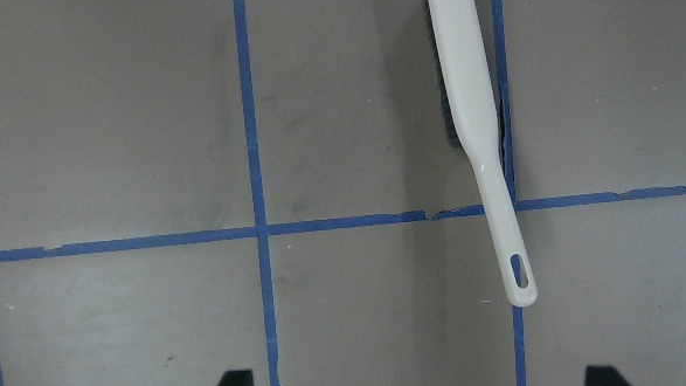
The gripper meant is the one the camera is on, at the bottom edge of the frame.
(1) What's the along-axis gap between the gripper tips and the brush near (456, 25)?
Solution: 30.7 cm
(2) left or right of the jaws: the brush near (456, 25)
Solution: Right
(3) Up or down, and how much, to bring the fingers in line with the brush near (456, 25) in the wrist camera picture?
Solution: Up by 16.3 cm
